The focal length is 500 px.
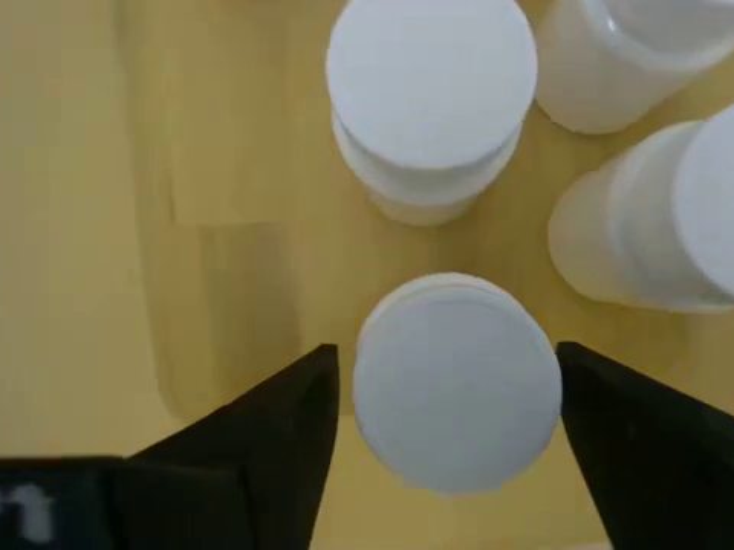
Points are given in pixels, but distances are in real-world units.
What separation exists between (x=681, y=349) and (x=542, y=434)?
0.090m

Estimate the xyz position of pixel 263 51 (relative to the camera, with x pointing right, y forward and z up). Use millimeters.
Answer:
(-32, 159, 71)

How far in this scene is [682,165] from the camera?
78 mm

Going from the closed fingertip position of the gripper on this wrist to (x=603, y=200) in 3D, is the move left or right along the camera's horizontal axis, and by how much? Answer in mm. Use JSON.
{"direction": "right", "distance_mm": 32}

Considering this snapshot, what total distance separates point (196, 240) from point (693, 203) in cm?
13.6

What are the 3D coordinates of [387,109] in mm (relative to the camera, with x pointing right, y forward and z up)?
(4, 82, 27)

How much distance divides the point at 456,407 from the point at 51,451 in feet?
0.482

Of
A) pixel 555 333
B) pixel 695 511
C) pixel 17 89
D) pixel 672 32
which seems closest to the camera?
pixel 695 511

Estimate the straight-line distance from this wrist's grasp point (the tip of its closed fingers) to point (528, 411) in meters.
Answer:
0.027

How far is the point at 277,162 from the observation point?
158 millimetres

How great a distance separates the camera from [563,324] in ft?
0.485

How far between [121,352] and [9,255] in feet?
0.159

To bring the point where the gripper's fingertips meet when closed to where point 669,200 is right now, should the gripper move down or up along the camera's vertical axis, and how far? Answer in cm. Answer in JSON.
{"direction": "up", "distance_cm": 3.3}

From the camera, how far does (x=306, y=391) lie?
0.081 meters

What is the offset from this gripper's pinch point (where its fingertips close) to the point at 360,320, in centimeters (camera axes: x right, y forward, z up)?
(-2.1, 4.7, 0.6)

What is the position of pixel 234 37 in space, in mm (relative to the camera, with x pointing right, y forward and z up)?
(-41, 160, 75)

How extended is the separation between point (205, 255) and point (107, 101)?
59mm

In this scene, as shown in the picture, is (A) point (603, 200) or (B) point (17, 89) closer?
(A) point (603, 200)

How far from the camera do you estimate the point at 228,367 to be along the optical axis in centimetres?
16.0

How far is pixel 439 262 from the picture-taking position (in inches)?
6.00

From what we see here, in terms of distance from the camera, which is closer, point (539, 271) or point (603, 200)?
point (603, 200)

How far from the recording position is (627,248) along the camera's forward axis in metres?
0.093

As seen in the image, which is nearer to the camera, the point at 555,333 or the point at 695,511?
the point at 695,511

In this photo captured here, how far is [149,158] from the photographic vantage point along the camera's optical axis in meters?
0.163

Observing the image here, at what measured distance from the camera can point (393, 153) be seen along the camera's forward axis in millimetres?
82

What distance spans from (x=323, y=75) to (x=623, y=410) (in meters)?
0.129

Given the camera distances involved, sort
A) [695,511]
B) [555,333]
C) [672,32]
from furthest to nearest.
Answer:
1. [555,333]
2. [672,32]
3. [695,511]
